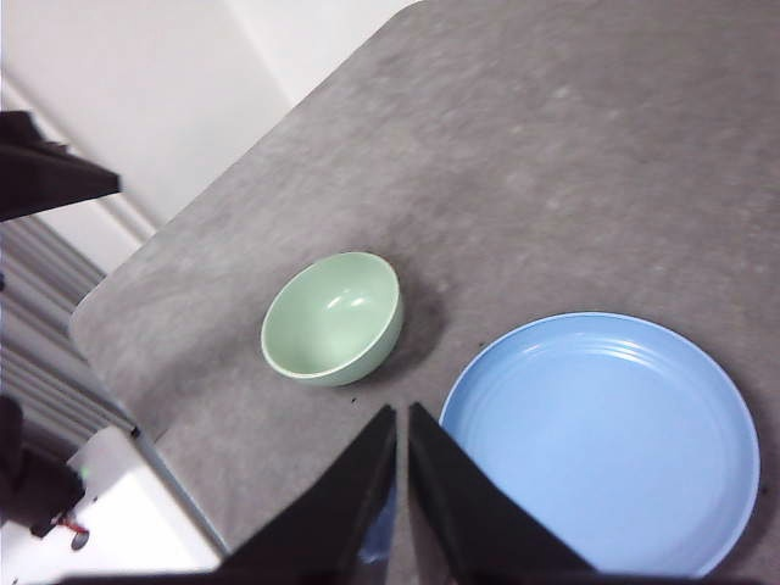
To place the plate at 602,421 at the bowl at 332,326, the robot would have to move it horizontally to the left in the image.
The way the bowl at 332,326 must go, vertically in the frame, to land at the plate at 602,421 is down.
